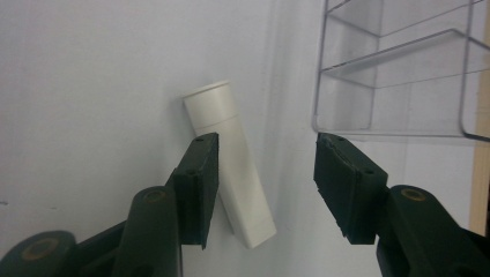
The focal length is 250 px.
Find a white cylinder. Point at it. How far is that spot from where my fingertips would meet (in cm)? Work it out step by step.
Where the fingertips would meet: at (264, 157), depth ≈ 11.2 cm
White cylinder: at (209, 103), depth ≈ 12.0 cm
Forward = object depth - fingertip depth = 12.0 - 11.2 = 0.8 cm
Right of the fingertips ≈ -2.5 cm
Down from the fingertips ≈ -2.5 cm
Distance = sqrt(forward^2 + right^2 + down^2) = sqrt(0.8^2 + (-2.5)^2 + (-2.5)^2) = 3.6 cm
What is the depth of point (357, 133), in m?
0.192
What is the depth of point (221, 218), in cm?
15.1
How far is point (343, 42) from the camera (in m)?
0.187
